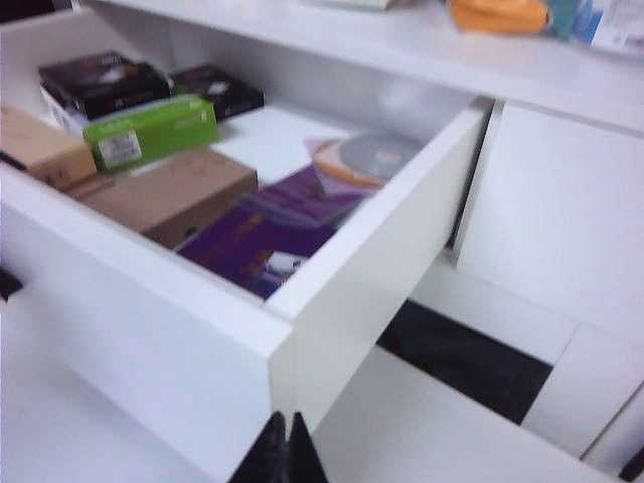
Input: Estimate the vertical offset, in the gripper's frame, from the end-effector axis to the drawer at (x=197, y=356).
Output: down 79mm
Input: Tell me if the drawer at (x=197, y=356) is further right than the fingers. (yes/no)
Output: no
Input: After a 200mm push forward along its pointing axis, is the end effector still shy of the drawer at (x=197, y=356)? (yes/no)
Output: no
